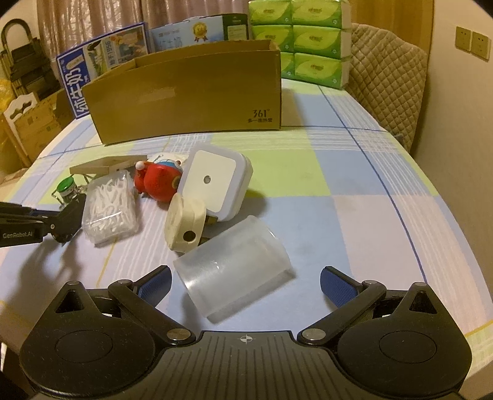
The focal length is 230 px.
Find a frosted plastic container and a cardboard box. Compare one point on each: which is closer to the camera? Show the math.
Frosted plastic container: at (243, 257), depth ≈ 16.3 cm
Cardboard box: at (216, 86), depth ≈ 29.1 cm
Comparison: 16.3 < 29.1
Closer: frosted plastic container
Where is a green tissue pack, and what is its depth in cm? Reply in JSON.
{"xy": [279, 34], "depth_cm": 46.3}
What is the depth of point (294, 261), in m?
0.18
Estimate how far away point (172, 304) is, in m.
0.16
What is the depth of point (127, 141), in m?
0.37
